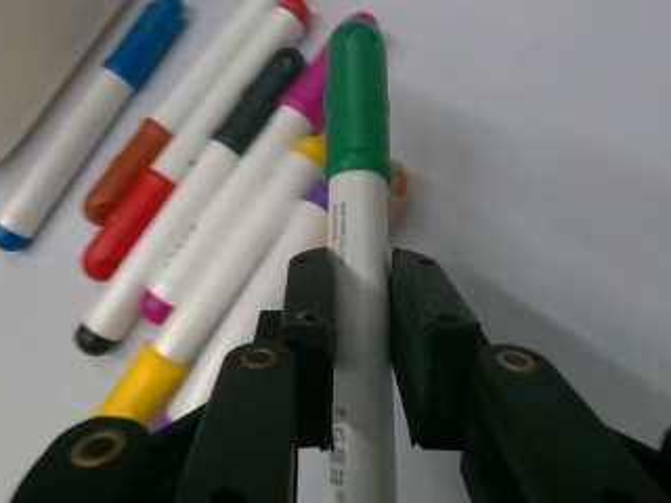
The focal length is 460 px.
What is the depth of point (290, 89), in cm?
17.0
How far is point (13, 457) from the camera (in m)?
0.172
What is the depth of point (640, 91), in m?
0.143
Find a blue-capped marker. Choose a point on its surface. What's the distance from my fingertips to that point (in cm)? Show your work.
Where the fingertips would meet: pixel (350, 278), depth ≈ 11.2 cm
Blue-capped marker: pixel (133, 59), depth ≈ 20.2 cm
Ahead = object depth - fingertip depth = 20.2 - 11.2 = 9.0 cm
Right of the fingertips ≈ -8.9 cm
Down from the fingertips ≈ -9.2 cm
Total distance = sqrt(ahead^2 + right^2 + down^2) = sqrt(9.0^2 + (-8.9)^2 + (-9.2)^2) = 15.6 cm
